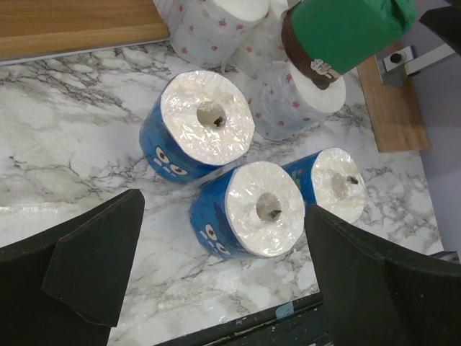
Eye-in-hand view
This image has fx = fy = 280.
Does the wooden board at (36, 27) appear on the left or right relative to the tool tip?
left
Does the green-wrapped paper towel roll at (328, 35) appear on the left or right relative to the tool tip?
right
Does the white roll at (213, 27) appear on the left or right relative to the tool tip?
left
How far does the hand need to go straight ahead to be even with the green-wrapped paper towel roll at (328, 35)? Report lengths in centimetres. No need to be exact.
25
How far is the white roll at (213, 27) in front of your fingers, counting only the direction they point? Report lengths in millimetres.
295
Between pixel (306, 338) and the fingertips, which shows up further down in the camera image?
pixel (306, 338)
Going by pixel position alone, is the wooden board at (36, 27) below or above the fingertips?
above
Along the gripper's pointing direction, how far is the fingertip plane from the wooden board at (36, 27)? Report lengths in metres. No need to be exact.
0.25
